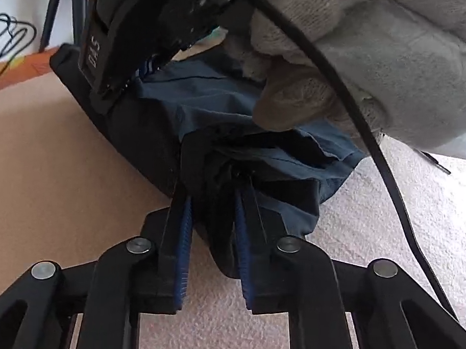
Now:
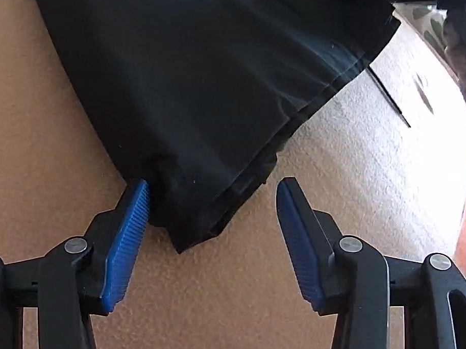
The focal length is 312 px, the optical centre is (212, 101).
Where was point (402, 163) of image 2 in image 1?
[445, 214]
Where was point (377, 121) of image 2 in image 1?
[412, 182]
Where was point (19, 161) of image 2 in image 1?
hidden
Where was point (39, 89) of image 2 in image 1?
[82, 230]
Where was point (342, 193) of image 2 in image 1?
hidden
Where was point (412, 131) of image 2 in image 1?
[453, 177]
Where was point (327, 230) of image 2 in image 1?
on the gripper
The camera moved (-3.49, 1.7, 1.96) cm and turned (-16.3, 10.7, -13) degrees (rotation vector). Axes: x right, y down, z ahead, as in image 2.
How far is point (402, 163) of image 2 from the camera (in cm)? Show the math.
Match in image 1: (445, 214)
Lens distortion: too large to triangulate
Estimated depth ~ 25.7 cm
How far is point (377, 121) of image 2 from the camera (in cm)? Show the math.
Match in image 1: (412, 182)
Lens distortion: too large to triangulate
Estimated depth ~ 27.7 cm
